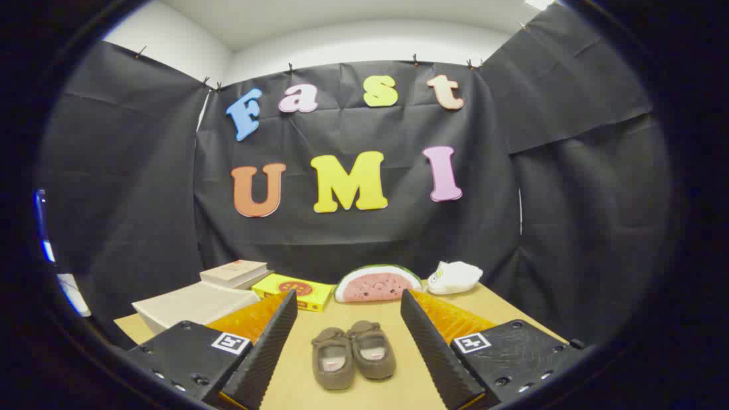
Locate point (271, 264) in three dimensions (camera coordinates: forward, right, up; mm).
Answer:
(993, -477, -358)

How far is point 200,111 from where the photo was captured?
104.8 centimetres

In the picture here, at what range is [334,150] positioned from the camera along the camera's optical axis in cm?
104.1

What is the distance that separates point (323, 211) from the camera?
1021mm

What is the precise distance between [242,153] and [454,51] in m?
1.751

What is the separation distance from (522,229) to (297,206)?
46.54 inches

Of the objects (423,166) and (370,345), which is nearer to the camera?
(370,345)

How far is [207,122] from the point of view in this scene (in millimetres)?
1071

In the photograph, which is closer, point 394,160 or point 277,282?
point 277,282

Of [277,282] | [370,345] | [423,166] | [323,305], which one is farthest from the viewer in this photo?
[423,166]

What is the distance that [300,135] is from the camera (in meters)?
1.056

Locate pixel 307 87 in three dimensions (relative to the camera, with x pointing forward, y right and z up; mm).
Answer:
(1079, -339, 811)

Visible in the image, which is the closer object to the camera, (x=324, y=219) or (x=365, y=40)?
(x=324, y=219)

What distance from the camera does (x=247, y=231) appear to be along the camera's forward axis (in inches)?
39.92

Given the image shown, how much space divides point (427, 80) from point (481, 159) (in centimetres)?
64.2

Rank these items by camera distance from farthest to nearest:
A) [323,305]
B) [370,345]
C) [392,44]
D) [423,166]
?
1. [392,44]
2. [423,166]
3. [323,305]
4. [370,345]

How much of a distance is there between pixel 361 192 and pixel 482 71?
1243 mm

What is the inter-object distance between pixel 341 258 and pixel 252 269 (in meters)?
0.419

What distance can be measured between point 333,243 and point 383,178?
42.5cm

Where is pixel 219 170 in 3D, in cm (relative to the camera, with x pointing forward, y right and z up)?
(104.8, -86.4, 22.9)

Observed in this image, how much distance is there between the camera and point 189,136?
3.224 feet

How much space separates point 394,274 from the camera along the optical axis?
0.679m

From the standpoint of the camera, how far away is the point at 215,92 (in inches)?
43.59
